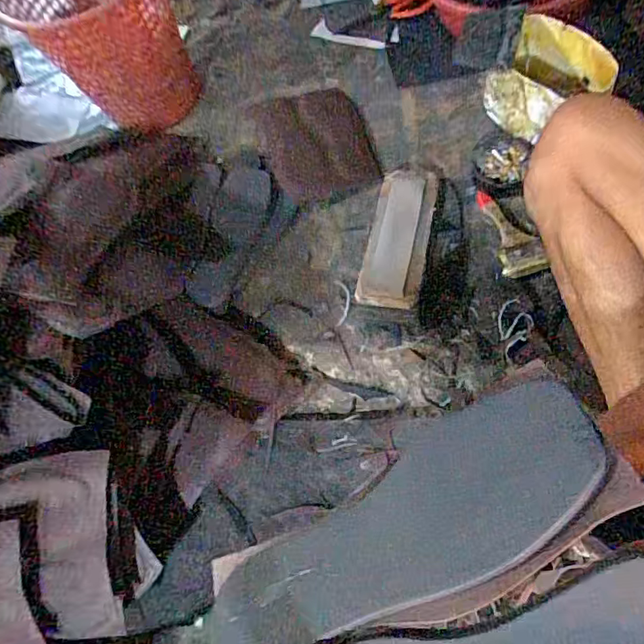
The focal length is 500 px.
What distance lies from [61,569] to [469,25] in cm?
90.2

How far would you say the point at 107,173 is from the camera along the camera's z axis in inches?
31.66

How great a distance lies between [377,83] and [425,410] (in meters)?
0.595

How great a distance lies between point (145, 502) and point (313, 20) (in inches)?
36.00

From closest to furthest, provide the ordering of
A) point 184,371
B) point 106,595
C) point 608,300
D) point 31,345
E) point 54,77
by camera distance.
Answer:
point 608,300, point 106,595, point 31,345, point 184,371, point 54,77

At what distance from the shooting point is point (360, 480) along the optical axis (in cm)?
61.7

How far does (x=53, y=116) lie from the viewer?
117.5 centimetres

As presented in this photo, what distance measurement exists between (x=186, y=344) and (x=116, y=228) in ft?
0.615

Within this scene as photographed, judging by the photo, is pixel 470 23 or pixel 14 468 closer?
pixel 14 468

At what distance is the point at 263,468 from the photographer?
25.39 inches

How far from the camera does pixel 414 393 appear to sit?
0.657m

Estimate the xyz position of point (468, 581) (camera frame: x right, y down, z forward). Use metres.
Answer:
(0.074, 0.130, 0.233)

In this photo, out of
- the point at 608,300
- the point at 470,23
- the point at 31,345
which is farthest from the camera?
the point at 470,23

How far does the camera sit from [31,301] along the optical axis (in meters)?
0.611

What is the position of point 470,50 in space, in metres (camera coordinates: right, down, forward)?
(0.241, -0.429, 0.796)

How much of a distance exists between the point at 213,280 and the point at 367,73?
0.477 metres

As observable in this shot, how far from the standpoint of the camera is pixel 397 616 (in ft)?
0.798

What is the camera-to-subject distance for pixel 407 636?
23.9cm

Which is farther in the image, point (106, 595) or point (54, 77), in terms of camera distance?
point (54, 77)

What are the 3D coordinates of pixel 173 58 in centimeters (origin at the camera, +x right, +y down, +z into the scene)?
(-22.8, -41.9, 87.8)

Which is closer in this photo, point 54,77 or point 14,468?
point 14,468

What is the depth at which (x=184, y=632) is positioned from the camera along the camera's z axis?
0.587 meters

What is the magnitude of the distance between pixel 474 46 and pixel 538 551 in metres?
0.796
